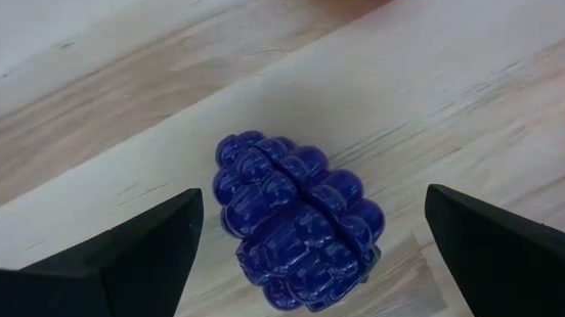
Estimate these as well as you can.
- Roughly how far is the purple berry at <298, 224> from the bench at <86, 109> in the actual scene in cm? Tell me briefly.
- distance from the purple berry at <298, 224> to the bench at <86, 109> is roughly 9.5 centimeters
